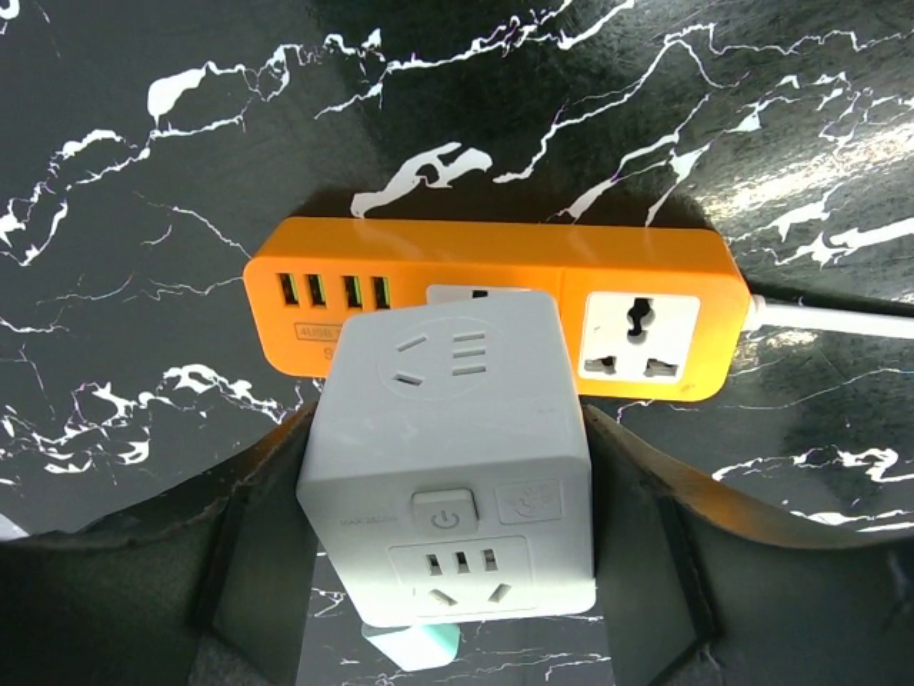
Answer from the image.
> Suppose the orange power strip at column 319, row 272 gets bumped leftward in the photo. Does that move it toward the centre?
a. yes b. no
b.
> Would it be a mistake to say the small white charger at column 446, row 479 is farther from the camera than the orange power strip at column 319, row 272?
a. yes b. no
a.
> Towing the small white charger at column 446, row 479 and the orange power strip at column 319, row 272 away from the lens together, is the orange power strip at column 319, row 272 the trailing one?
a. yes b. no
b.
